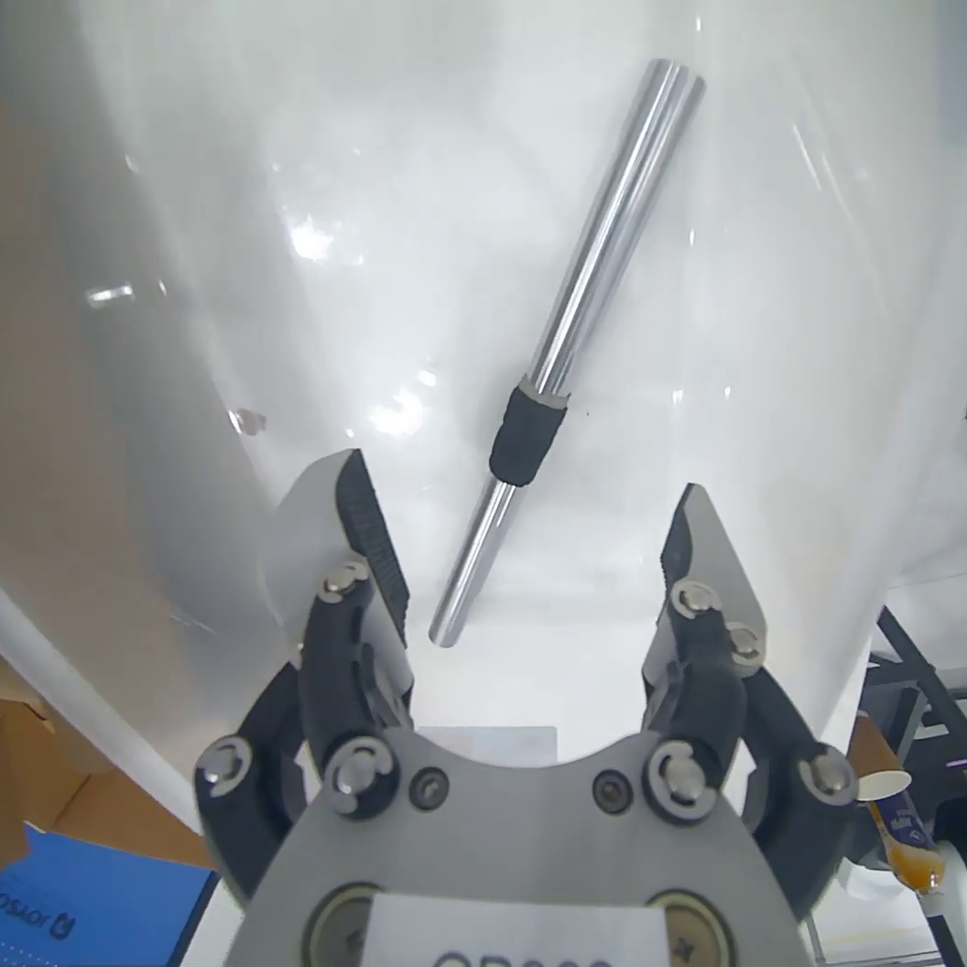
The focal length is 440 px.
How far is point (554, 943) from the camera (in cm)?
4.6
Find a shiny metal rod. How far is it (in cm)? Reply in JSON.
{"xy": [598, 239], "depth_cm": 12.9}
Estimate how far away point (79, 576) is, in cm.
11.6
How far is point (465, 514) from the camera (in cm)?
19.1
